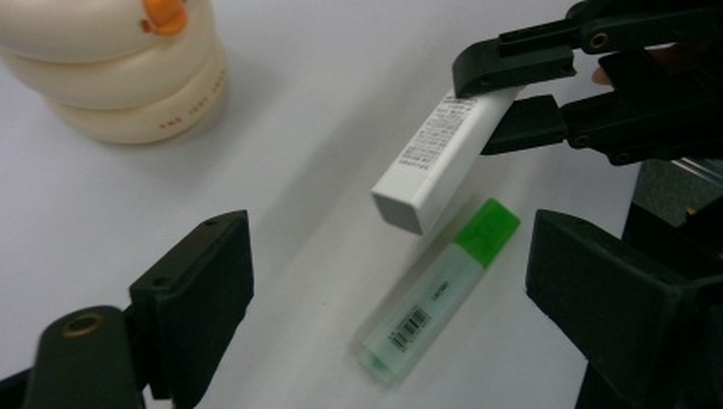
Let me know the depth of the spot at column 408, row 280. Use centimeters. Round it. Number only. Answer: 21
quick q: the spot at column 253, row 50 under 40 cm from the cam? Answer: yes
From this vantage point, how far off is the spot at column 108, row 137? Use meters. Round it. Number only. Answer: 0.21
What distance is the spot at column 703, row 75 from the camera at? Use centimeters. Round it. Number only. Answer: 14
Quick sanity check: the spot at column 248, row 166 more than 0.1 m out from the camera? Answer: yes
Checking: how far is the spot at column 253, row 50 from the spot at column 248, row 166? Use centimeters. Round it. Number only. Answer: 9
